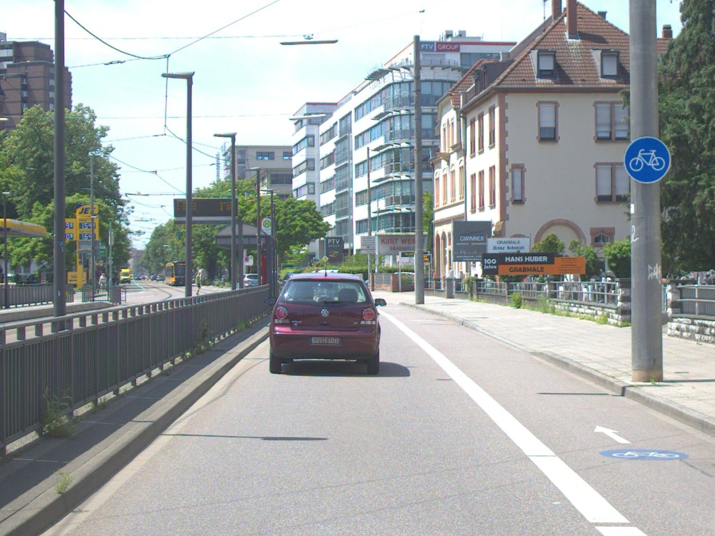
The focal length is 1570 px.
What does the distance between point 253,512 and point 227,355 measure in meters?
16.7

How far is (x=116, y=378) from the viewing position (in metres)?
16.2

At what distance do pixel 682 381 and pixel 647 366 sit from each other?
11.0ft

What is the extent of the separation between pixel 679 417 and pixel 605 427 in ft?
3.93

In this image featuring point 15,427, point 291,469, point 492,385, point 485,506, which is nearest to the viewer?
point 485,506

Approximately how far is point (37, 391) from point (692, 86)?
127 ft

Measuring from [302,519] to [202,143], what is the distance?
1726 cm

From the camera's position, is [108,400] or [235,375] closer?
[108,400]

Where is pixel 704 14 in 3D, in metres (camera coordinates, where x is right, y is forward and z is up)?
(10.22, 46.08, 7.40)

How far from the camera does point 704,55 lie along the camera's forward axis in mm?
46496

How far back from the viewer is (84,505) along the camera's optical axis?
32.9 ft

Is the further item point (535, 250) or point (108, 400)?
point (535, 250)

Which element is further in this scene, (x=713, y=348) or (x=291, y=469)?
(x=713, y=348)

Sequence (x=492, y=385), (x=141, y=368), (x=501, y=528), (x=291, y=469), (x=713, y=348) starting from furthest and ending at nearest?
(x=713, y=348) > (x=492, y=385) > (x=141, y=368) > (x=291, y=469) > (x=501, y=528)

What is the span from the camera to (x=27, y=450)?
12.1 m

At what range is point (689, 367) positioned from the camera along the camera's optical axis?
23.9 metres

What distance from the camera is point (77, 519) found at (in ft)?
31.9

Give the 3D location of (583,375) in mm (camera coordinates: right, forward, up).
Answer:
(3508, 24365, -1657)

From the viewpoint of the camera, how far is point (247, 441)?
14396 mm

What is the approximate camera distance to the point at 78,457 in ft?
38.8

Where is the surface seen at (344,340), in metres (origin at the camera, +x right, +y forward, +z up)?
(-0.19, 21.89, -1.00)

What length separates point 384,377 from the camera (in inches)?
877

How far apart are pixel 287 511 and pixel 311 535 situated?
92cm
